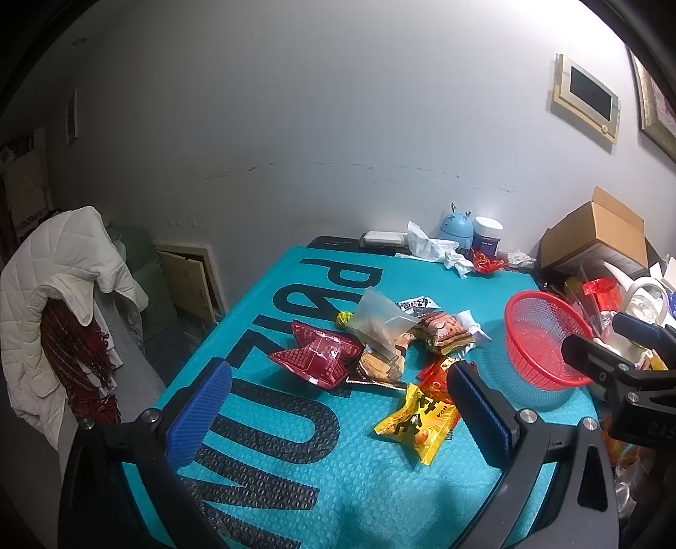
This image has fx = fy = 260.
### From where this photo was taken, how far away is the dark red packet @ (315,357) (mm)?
267 mm

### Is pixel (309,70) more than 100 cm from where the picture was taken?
no

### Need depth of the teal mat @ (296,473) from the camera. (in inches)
8.0 in

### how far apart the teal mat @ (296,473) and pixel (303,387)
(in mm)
109 mm

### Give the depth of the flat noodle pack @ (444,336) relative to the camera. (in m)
0.298 m

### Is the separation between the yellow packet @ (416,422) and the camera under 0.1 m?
no

